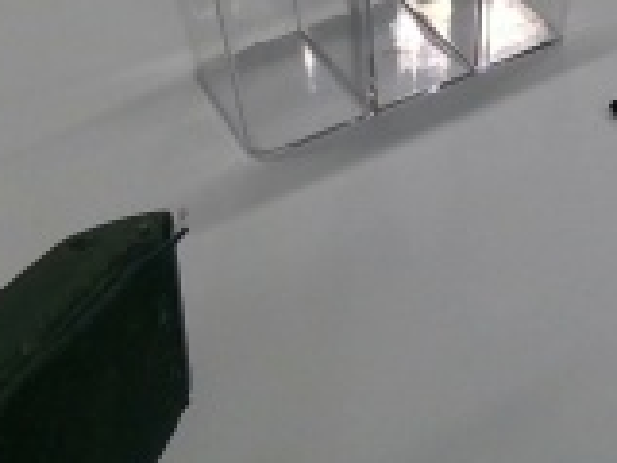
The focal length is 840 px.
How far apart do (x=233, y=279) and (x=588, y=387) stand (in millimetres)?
102

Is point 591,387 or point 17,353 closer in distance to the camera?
point 17,353

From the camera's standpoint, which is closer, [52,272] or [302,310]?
[52,272]

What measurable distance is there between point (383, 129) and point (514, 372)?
0.10 m

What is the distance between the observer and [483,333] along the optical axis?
22.0 centimetres

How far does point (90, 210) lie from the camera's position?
26.8 centimetres

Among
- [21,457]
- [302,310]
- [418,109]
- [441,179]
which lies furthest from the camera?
[418,109]

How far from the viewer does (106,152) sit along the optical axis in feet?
0.94

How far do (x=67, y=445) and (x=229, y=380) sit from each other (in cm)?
14.6

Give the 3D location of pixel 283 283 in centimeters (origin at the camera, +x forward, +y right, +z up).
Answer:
(24.0, -0.6, -1.4)

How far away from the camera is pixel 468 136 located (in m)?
0.27

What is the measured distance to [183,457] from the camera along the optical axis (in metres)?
0.21

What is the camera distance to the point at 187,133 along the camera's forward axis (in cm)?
28.7

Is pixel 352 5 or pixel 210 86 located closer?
pixel 352 5

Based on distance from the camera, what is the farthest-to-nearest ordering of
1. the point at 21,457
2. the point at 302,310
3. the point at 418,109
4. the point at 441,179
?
the point at 418,109 > the point at 441,179 > the point at 302,310 > the point at 21,457

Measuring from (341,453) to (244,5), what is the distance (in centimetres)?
12.1

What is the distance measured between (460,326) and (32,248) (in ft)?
0.42

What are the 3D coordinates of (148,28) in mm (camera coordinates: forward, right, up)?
(330, -59, 77)

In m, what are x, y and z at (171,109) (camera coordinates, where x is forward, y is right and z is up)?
(0.296, -0.045, 0.042)

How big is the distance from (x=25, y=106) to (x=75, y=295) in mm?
243

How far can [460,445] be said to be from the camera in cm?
20.0

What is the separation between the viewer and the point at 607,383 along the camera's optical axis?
0.673 feet

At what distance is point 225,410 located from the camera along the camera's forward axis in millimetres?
215
